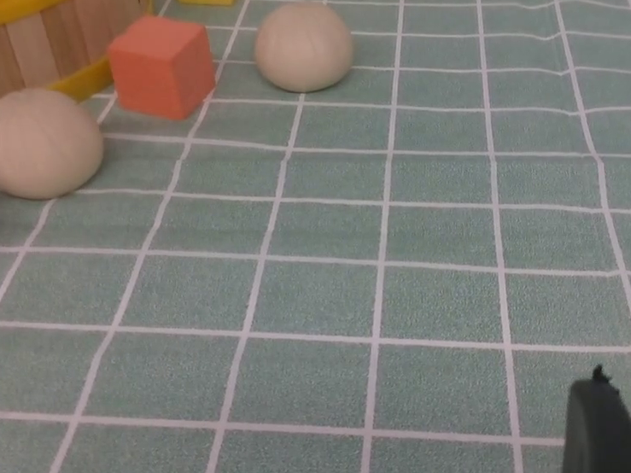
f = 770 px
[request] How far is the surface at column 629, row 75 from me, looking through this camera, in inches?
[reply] 16.1 in
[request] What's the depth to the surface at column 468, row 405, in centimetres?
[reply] 27.0 cm
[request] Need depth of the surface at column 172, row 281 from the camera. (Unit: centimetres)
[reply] 33.1 cm
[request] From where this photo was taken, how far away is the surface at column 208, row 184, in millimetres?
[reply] 372 mm
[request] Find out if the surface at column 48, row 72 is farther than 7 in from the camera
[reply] Yes
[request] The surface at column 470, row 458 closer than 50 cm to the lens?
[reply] Yes
